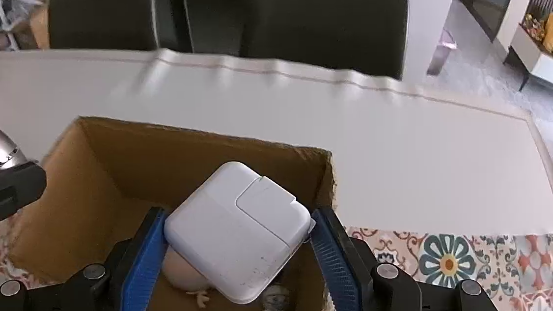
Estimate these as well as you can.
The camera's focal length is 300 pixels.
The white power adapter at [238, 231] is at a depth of 10.3cm.
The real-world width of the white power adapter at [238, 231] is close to 4.2cm.
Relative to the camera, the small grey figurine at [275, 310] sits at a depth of 25.4cm.
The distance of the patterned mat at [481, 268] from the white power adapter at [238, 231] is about 38.3cm.
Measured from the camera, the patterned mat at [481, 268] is 27.0cm away.
